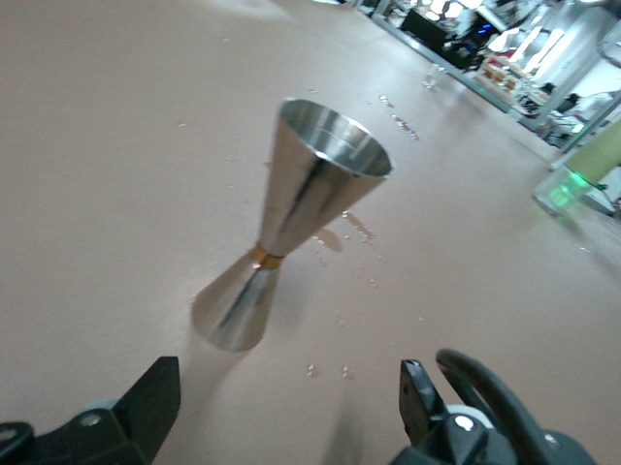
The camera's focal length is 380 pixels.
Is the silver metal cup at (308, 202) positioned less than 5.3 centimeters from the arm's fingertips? no
